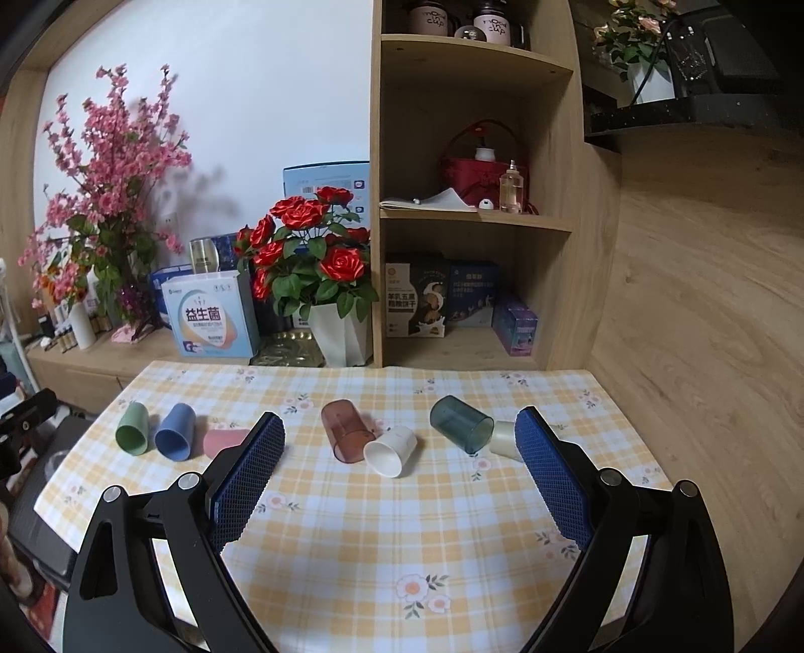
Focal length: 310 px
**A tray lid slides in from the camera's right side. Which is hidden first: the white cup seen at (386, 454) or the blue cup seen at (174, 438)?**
the white cup

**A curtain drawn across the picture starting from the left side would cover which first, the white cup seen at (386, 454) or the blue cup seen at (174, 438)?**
the blue cup

